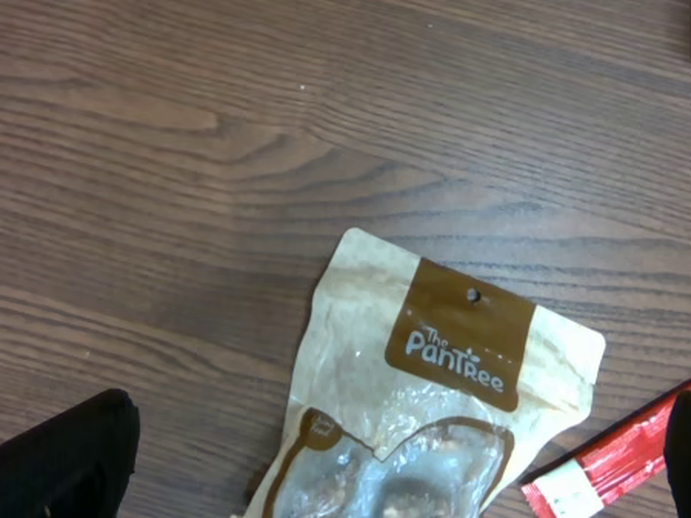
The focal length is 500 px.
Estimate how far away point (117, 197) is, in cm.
27.8
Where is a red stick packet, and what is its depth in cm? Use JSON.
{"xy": [617, 461], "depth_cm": 26.6}
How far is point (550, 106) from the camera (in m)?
0.290
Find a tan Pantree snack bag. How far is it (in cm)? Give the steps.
Pixel: (443, 378)
Edges: (295, 371), (540, 447)
Apparent size = √((540 - 295)² + (447 - 371)²) = 257 px
Physical size ≈ 13.5 cm
Depth = focal length × physical size / apparent size = 500 × 13.5 / 257 = 26.3 cm
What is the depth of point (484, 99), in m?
0.289
